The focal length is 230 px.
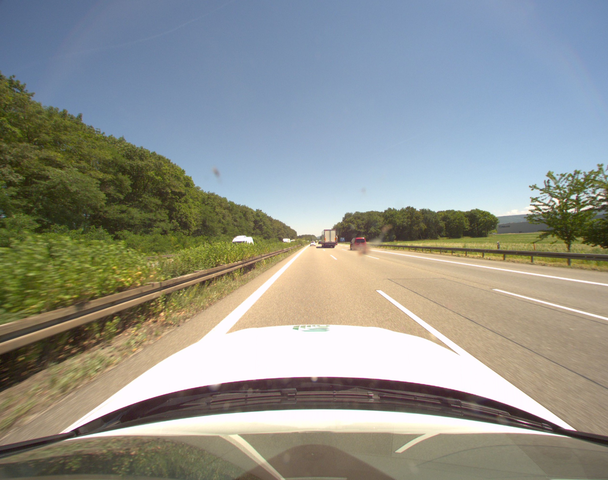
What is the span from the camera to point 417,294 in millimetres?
6221

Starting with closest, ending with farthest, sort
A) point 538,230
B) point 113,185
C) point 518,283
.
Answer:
point 518,283 < point 538,230 < point 113,185

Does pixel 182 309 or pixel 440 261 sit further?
pixel 440 261

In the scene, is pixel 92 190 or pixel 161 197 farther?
pixel 161 197

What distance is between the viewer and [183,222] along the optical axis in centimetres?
5455

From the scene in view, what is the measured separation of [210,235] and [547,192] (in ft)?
254

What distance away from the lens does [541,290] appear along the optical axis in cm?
652

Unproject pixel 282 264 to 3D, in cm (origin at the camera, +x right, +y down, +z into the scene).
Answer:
(-170, 170, 1506)

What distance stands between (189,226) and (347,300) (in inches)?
2149

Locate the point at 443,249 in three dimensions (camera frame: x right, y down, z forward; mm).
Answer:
(15792, 1287, 26525)

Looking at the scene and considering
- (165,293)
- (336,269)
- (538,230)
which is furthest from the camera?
(538,230)

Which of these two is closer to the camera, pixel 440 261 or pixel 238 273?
pixel 238 273

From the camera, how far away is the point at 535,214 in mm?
17983

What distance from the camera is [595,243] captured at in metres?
15.6

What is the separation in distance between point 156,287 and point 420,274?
9.59 meters

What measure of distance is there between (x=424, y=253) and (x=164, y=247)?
137 feet

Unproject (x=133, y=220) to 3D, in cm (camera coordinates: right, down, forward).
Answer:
(-3048, -315, 3966)

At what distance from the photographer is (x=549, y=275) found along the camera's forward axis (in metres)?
8.90

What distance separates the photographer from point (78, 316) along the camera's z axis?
3049 millimetres

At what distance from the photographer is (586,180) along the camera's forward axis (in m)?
16.1

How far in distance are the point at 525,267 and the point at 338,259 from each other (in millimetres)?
11274

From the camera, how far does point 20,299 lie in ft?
8.95

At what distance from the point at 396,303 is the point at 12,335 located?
6063 millimetres
